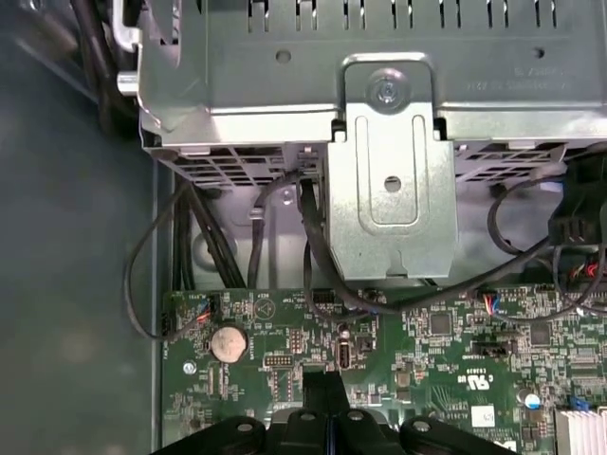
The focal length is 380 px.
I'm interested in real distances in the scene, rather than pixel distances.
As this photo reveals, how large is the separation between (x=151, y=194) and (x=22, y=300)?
10.4 centimetres

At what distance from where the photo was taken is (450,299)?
22.0 cm

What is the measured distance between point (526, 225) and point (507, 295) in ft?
0.162

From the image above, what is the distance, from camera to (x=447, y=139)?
0.147 metres

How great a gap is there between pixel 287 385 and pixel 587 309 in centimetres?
17.9

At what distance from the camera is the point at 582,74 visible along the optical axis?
5.69 inches

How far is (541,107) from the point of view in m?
0.145

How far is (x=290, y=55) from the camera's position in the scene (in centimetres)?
14.7

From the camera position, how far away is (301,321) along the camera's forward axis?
0.219 m

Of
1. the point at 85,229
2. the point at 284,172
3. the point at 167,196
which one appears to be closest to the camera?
the point at 85,229

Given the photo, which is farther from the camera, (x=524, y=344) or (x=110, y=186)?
(x=524, y=344)

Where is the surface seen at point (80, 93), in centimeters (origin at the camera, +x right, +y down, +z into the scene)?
(-8.9, -5.6, 15.0)

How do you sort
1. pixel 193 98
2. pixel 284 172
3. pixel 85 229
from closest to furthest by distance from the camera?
pixel 193 98
pixel 85 229
pixel 284 172

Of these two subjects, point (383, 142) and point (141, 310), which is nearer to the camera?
point (383, 142)

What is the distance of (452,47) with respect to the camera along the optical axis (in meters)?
0.146

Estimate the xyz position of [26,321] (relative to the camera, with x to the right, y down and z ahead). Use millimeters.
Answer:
(-88, 29, 119)

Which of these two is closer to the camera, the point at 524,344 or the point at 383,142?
the point at 383,142

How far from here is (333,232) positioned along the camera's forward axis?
0.141 metres

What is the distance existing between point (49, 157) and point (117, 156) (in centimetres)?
4.5

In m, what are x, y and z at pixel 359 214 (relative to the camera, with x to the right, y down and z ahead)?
(0.022, -0.006, 0.142)

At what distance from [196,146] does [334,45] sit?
67mm

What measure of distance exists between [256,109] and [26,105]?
0.077 meters

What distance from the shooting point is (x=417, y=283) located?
0.226 metres
